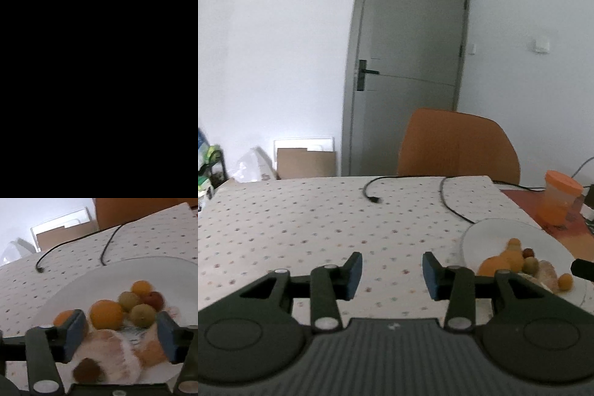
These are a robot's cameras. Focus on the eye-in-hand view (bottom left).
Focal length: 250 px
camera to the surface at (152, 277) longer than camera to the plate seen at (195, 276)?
yes

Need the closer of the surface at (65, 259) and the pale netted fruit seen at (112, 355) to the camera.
the pale netted fruit seen at (112, 355)

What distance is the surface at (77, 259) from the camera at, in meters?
0.476 m

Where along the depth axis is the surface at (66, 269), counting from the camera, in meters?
0.461 m

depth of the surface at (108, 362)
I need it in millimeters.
217 mm

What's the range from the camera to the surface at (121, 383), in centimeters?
19.4 cm

